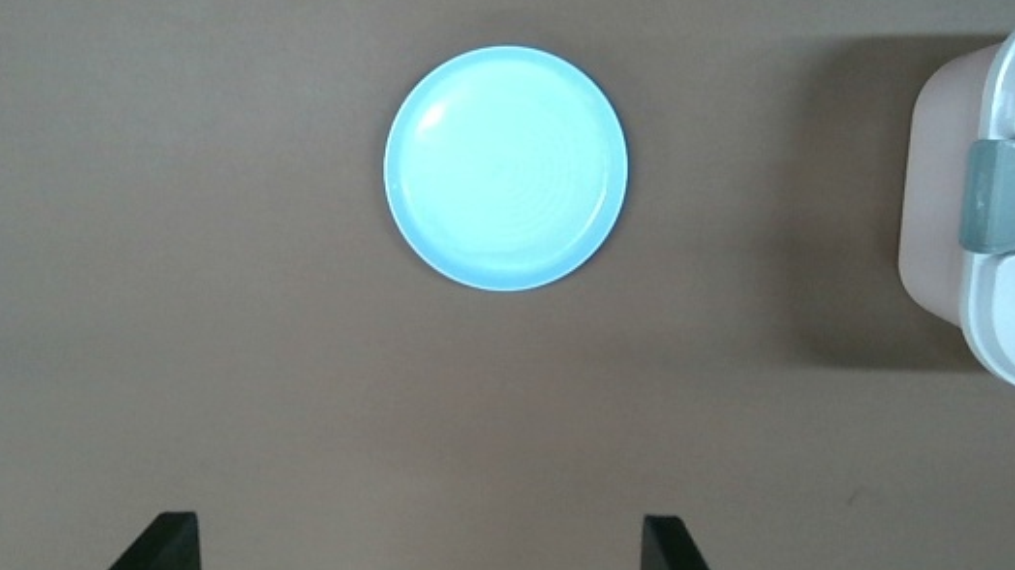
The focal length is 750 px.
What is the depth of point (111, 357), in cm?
63.8
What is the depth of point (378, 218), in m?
0.60
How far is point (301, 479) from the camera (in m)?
0.65
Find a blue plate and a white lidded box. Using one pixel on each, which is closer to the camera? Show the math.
Blue plate: at (504, 165), depth ≈ 58.5 cm
White lidded box: at (1002, 218), depth ≈ 42.3 cm
Depths: 42.3 < 58.5
Answer: white lidded box
